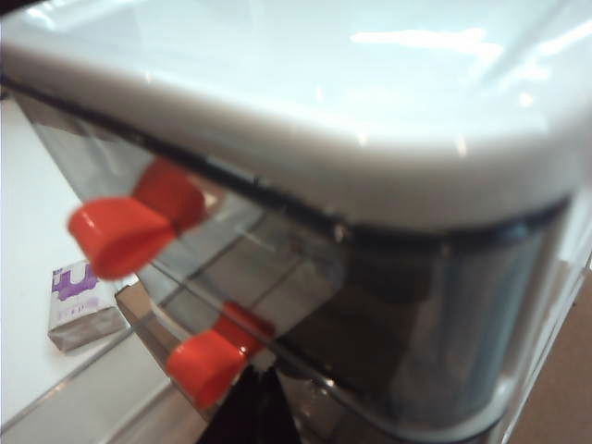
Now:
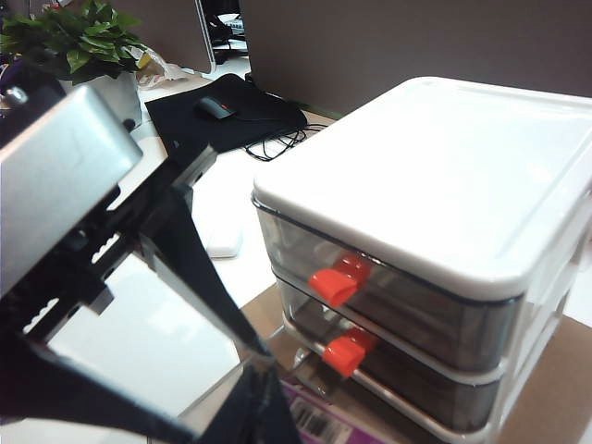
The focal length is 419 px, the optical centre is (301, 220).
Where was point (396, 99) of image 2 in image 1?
out of view
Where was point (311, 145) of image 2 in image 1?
out of view
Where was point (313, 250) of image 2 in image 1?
[103, 162]
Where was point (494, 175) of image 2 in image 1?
out of view
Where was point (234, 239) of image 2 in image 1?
hidden
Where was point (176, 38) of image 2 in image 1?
out of view
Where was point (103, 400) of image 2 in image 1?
out of view
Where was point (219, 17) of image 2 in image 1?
out of view
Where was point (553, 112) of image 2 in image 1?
out of view
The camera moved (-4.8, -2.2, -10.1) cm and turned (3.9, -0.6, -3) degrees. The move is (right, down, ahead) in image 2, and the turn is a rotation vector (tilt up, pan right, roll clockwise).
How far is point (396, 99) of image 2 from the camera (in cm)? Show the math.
In image 1: out of view, so can't triangulate
Depth by eye ≈ 27.2 cm
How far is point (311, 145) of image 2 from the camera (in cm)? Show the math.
In image 1: out of view, so can't triangulate
Depth by eye ≈ 23.0 cm
